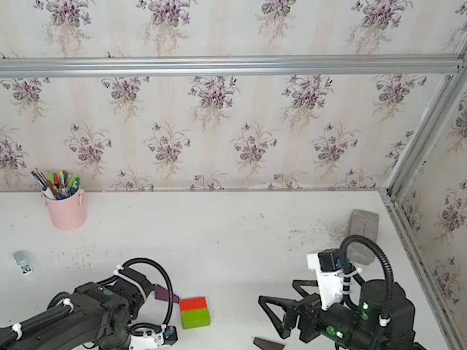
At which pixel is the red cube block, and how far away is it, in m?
(189, 304), 0.971 m
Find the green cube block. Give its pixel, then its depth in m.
(192, 319), 0.954 m
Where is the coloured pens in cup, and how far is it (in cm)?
(60, 186), 107.2 cm
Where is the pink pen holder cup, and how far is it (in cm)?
(67, 214), 109.9 cm
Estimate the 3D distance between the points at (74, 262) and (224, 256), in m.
0.372
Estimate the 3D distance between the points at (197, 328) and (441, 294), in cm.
62.5
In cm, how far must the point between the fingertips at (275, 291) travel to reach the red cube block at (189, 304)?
26.2
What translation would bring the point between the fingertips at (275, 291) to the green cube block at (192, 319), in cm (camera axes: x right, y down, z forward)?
-14.2, 8.8, 19.1
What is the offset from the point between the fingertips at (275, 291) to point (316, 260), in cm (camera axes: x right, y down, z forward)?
4.3, -5.9, -9.0
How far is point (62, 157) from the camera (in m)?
1.168
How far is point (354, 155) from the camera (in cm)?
119.7
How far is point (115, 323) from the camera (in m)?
0.653
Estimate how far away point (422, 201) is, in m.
1.177
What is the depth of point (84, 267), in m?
1.054
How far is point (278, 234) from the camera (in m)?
1.135
